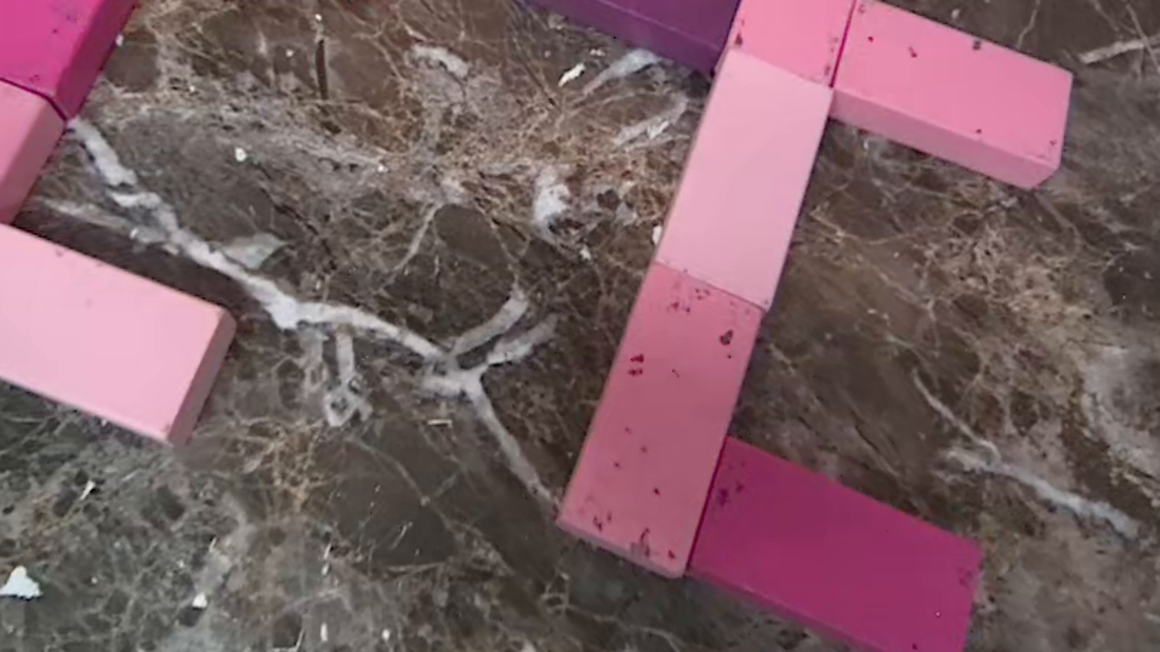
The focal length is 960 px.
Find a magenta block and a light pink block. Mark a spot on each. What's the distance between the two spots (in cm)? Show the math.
Magenta block: pixel (804, 546), depth ≈ 21.1 cm
Light pink block: pixel (52, 320), depth ≈ 21.4 cm
Difference across the image ≈ 17.3 cm
Depth difference = 21.4 - 21.1 = 0.3 cm
Straight-line distance = √(difference across the image² + depth difference²) = √(17.3² + 0.3²) = 17.3 cm
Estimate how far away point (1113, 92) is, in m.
0.27
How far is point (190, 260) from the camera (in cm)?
23.5
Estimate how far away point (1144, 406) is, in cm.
24.3
